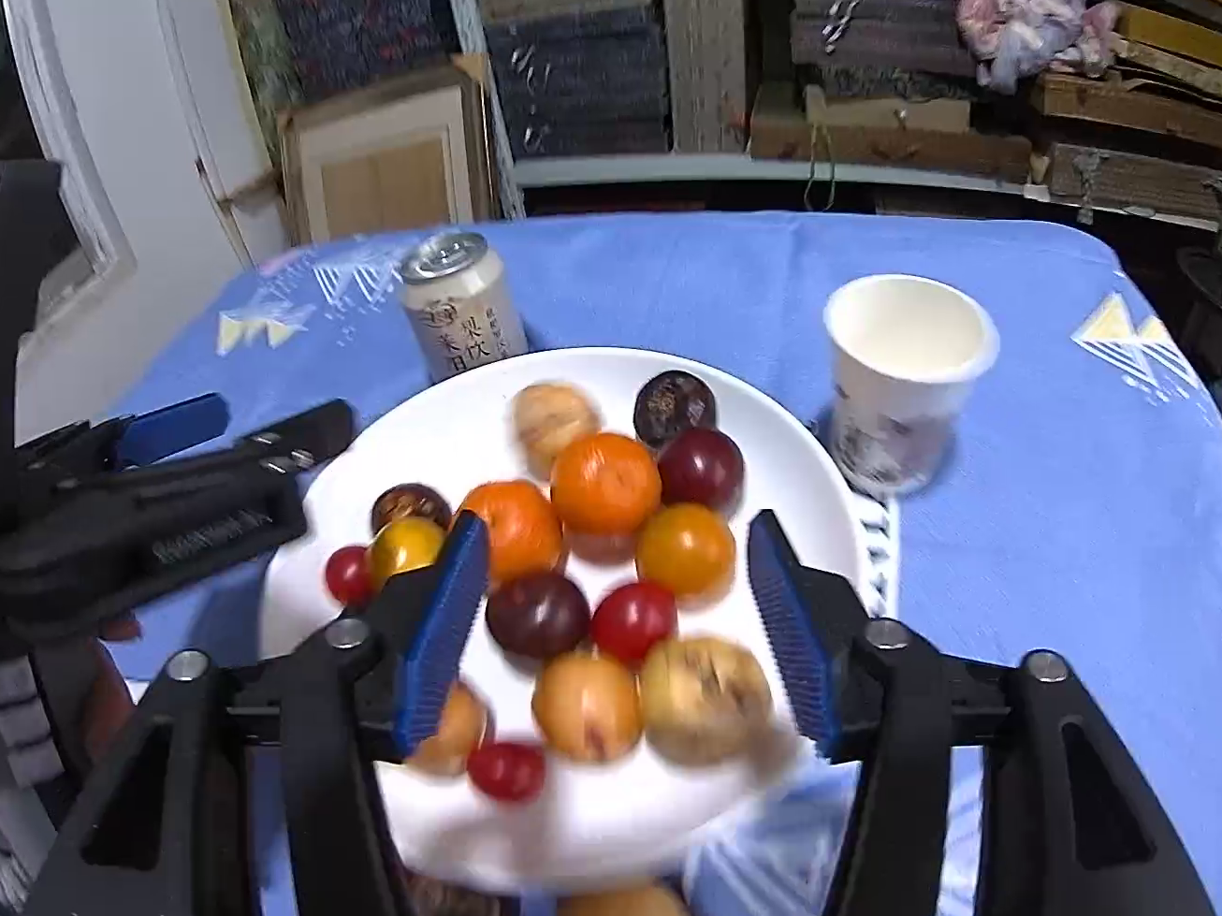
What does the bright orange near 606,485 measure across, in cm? Approx. 4.3 centimetres
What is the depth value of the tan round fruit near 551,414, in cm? Approx. 27.1 centimetres
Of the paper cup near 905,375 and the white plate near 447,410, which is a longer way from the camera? The white plate
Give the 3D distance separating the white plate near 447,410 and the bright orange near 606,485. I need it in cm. Approx. 12.2 centimetres
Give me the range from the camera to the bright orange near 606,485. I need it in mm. Approx. 218 millimetres
